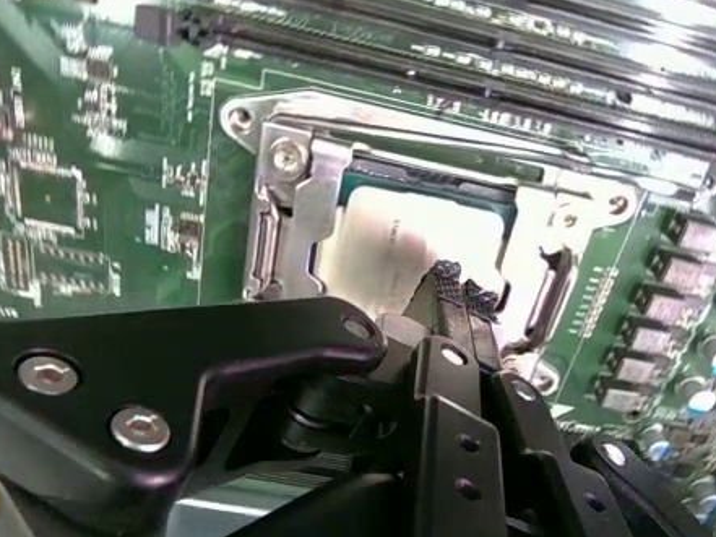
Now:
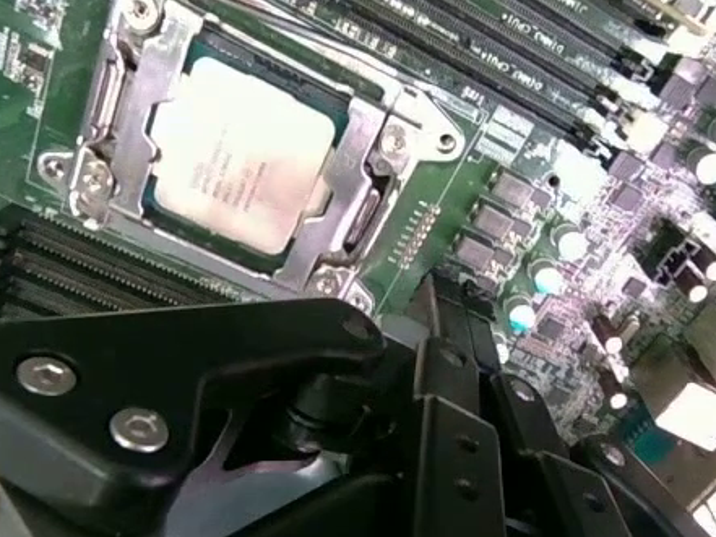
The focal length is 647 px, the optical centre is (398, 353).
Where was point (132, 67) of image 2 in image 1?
[287, 212]
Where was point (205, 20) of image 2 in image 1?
[353, 150]
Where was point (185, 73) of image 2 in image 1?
[341, 206]
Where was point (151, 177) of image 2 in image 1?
hidden
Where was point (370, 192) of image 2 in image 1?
[548, 273]
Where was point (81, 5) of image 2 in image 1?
[225, 165]
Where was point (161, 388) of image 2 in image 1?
on the gripper
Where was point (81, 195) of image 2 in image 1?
hidden
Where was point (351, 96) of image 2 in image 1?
[516, 186]
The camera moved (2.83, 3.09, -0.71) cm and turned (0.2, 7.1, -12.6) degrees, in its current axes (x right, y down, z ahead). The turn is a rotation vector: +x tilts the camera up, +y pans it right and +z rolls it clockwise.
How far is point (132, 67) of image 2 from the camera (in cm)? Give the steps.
Match in image 1: (287, 212)
Lens distortion: small
With the camera's turn undone = (287, 212) rotated by (-0.2, -7.1, 12.6) degrees = (238, 180)
Disparity in y = 180 − 67 = 113 px
Pixels from centre = 180 − 353 = -173 px
Depth = (focal length × move down − pixels from centre × move ahead) ÷ disparity = (647 × 3.09 − (-173) × (-0.71)) ÷ 113 = (1999.23 − 122.83) ÷ 113 = 1876.4 ÷ 113 = 16.6 cm
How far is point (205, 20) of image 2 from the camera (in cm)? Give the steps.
Match in image 1: (353, 150)
Lens distortion: small
With the camera's turn undone = (353, 150) rotated by (-0.2, -7.1, 12.6) degrees = (318, 136)
Disparity in y = 136 − 20 = 116 px
Pixels from centre = 136 − 353 = -217 px
Depth = (focal length × move down − pixels from centre × move ahead) ÷ disparity = (647 × 3.09 − (-217) × (-0.71)) ÷ 116 = (1999.23 − 154.07) ÷ 116 = 1845.16 ÷ 116 = 15.9 cm
